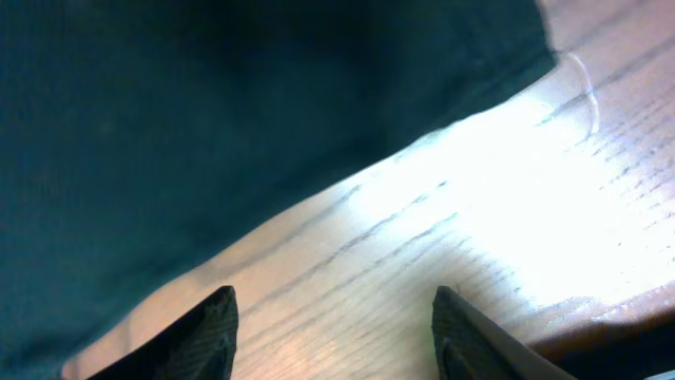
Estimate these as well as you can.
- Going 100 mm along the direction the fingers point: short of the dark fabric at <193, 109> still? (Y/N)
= N
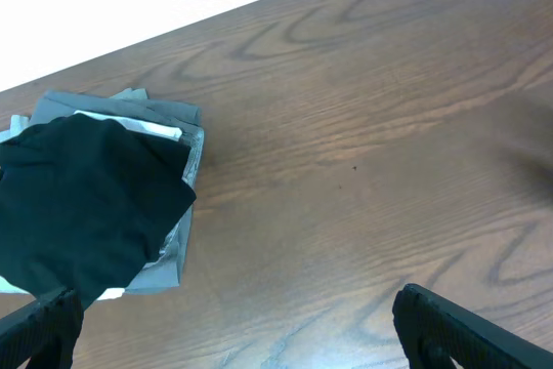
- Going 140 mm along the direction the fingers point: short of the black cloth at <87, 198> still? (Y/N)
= Y
